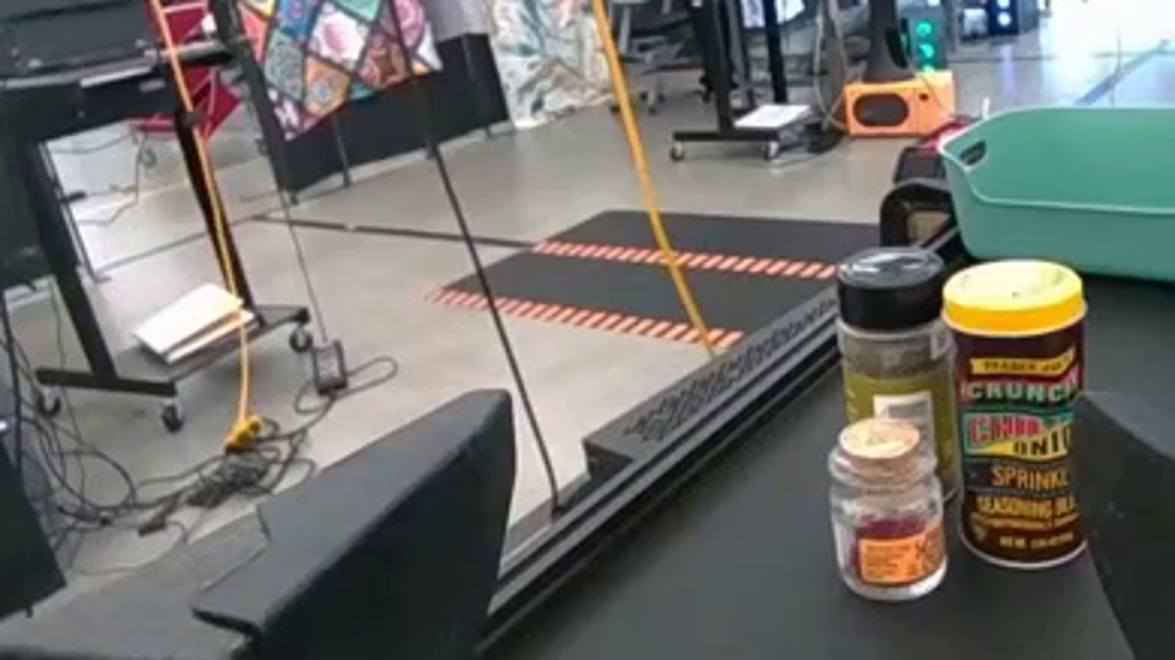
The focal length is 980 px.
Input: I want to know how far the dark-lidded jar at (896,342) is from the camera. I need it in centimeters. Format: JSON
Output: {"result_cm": 39}
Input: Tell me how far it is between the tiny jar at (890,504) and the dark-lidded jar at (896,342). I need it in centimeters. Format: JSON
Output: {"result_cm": 7}
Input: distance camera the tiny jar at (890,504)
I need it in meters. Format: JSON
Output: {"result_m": 0.35}
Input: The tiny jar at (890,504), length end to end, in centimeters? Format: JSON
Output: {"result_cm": 7}
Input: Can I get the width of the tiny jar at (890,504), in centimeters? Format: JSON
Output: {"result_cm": 4}
